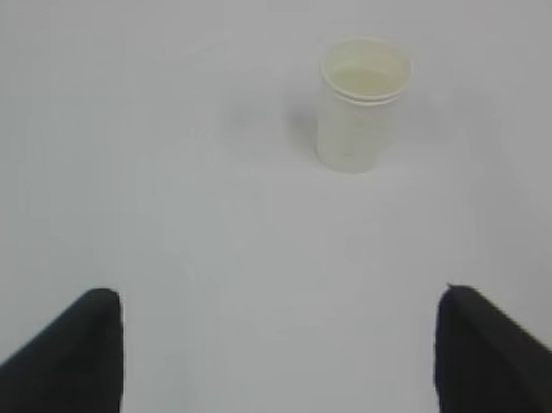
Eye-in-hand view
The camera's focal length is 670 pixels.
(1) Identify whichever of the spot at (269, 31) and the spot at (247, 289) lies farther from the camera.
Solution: the spot at (269, 31)
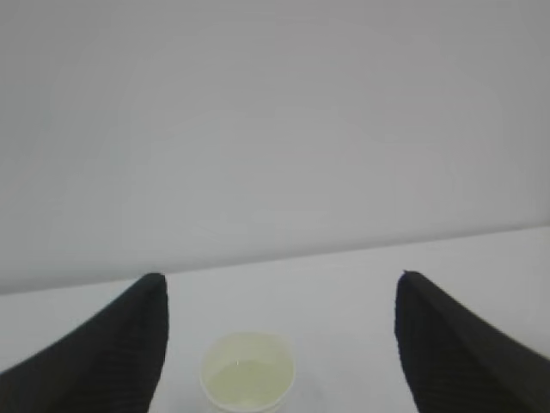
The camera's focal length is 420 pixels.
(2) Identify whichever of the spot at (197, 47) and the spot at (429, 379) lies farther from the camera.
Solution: the spot at (197, 47)
